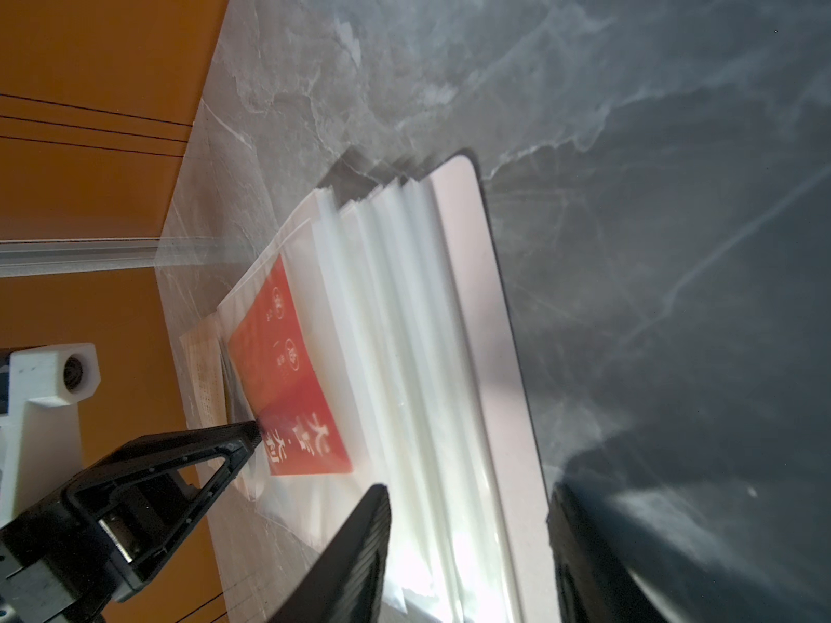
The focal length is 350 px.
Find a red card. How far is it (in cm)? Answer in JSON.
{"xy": [303, 444], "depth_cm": 18.4}
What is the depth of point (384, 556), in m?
0.090
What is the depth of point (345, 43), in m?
0.137
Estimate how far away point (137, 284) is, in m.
0.642
